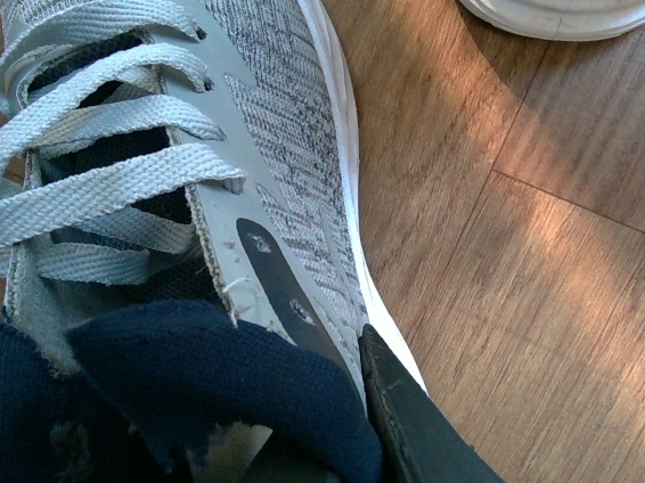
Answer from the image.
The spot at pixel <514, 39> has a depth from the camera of 0.151 meters.
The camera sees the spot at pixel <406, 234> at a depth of 0.162 meters.
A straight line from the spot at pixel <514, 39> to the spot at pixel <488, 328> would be 0.099 meters long.
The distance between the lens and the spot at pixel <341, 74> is 0.152 meters.
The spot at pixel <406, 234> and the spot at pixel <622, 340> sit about 0.080 meters from each other.
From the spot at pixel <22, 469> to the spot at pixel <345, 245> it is 0.081 meters.
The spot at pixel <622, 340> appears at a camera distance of 0.154 meters.
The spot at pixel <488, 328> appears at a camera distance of 0.161 meters.
